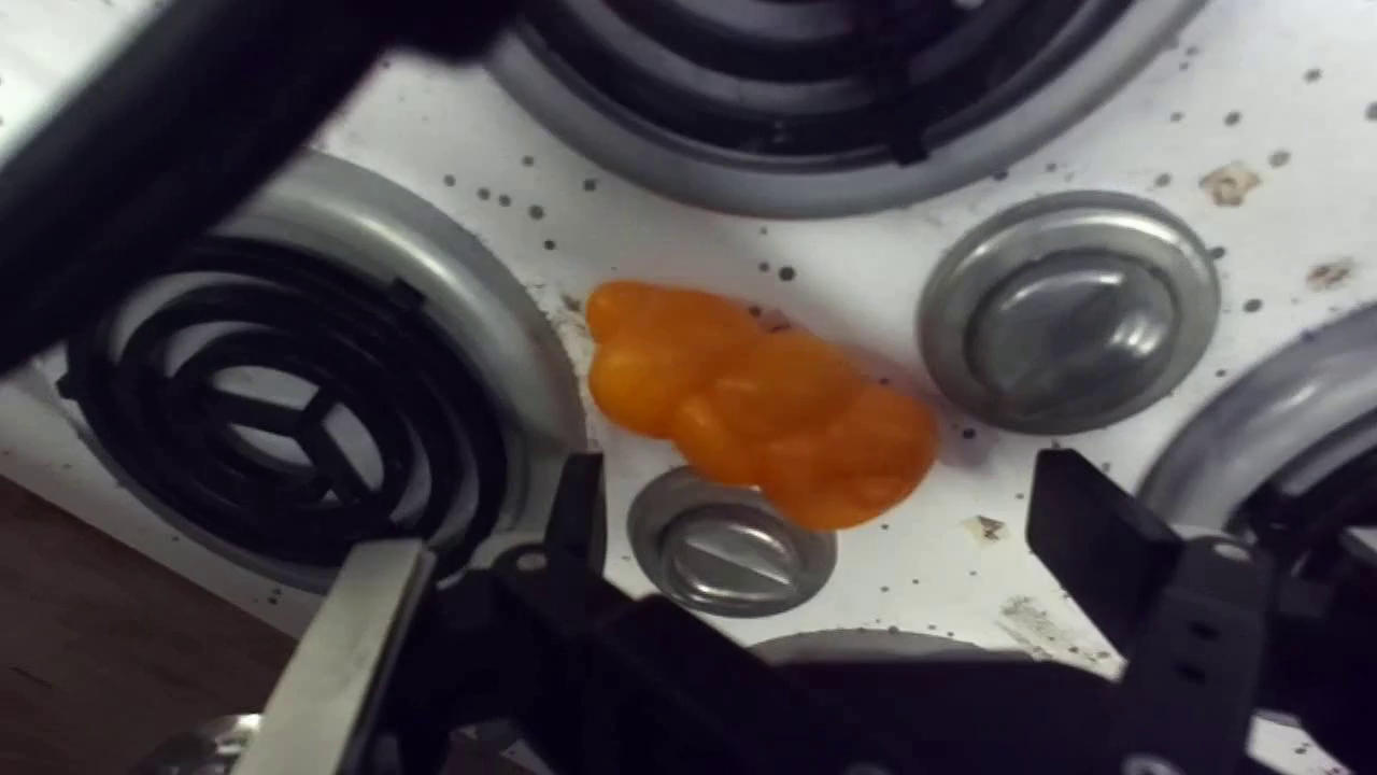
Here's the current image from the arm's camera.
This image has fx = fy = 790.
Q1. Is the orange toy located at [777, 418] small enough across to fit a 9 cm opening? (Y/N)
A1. Y

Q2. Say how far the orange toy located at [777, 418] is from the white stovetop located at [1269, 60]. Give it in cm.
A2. Looks like 10.0 cm.

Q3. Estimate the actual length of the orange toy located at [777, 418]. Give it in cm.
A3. 7.6 cm, roughly.

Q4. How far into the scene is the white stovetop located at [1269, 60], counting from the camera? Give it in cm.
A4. Its depth is about 12.7 cm.

